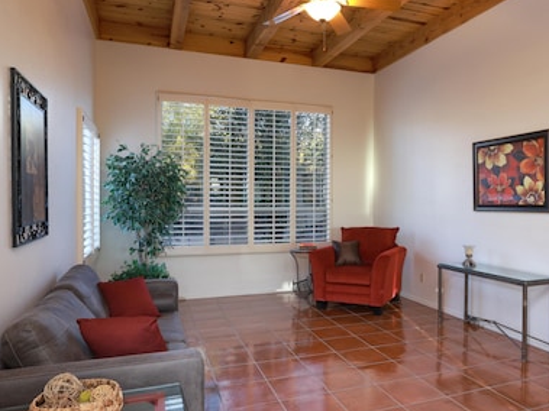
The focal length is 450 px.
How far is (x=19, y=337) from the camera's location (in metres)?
2.02

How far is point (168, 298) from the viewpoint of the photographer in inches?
152

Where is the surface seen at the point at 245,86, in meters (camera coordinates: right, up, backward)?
(-0.37, 1.61, -6.14)

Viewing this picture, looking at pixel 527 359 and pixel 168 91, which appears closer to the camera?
pixel 527 359

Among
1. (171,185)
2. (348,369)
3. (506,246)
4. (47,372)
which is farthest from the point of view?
(171,185)

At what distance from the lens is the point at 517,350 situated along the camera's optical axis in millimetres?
3682

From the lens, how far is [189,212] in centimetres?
592

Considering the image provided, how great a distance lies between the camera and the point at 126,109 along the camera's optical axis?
18.8ft

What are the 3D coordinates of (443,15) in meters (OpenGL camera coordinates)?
(1.95, 2.18, -4.96)

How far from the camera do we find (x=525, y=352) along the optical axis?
11.3ft

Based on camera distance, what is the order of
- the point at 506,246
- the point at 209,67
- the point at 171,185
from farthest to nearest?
the point at 209,67
the point at 171,185
the point at 506,246

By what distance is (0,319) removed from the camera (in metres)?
2.24

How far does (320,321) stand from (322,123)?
298 cm

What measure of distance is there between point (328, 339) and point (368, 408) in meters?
1.43

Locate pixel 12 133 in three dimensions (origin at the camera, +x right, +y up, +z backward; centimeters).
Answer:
(-125, 35, -232)

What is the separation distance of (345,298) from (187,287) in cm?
208

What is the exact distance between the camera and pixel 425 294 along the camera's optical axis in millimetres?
5429

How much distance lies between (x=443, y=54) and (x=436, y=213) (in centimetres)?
185

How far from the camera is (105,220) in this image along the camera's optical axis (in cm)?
559

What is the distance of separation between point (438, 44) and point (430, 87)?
50 cm

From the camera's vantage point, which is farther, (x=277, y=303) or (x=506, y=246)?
(x=277, y=303)

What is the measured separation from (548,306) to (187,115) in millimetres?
4622

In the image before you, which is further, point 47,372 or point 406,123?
point 406,123
